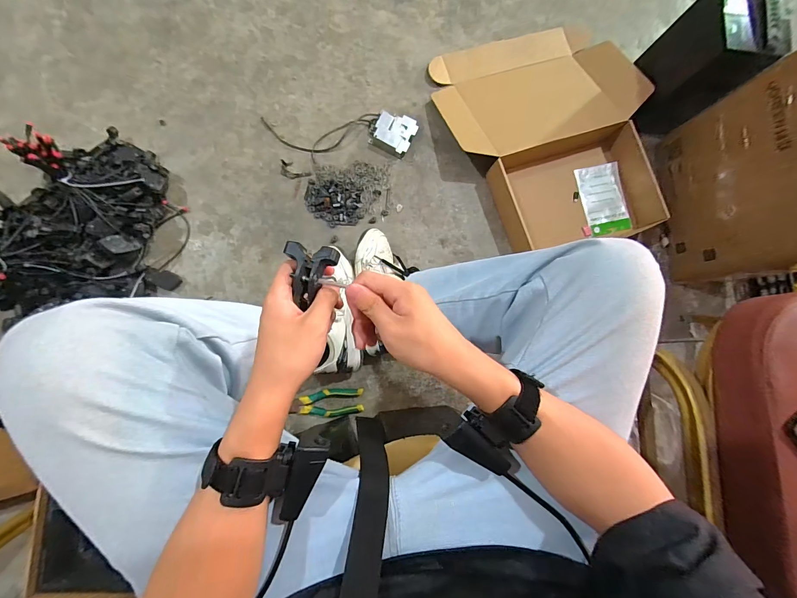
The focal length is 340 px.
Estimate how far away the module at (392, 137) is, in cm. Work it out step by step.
Edge pixels: (374, 123), (411, 141)
Actual size ~ 10.0 cm
Apparent size = sqrt((411 - 374)**2 + (141 - 123)**2) = 41 px
Depth = focal length * actual size / apparent size = 340 * 10.0 / 41 = 82.9 cm
